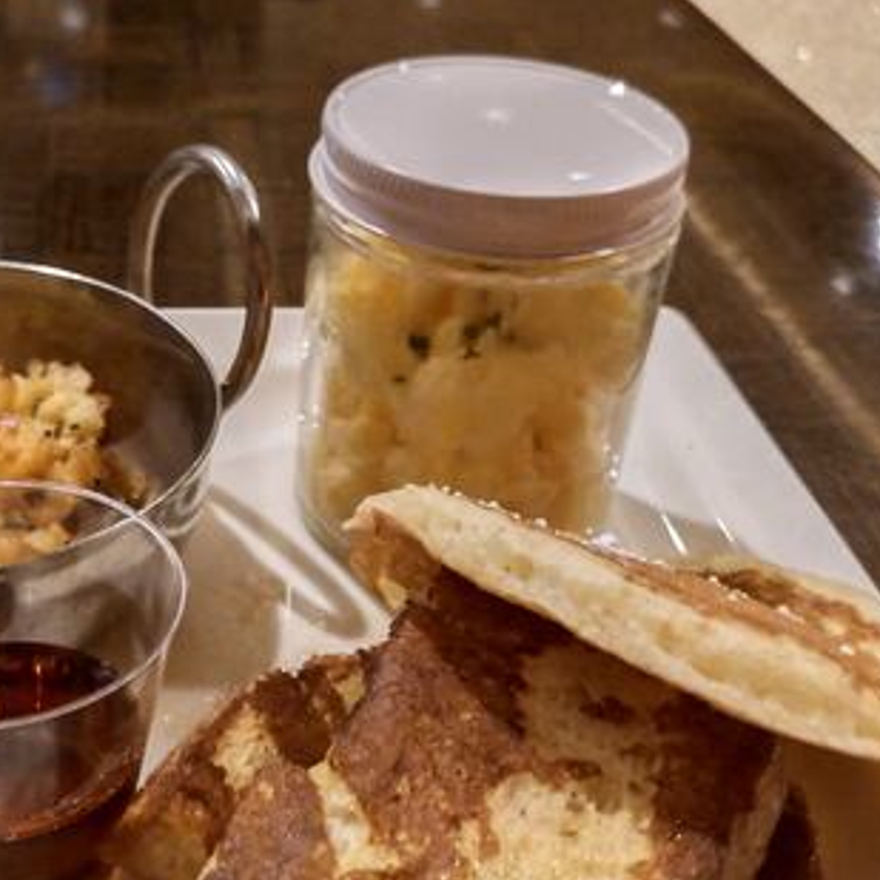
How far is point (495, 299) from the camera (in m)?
0.280
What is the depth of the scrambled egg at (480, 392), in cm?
28.6
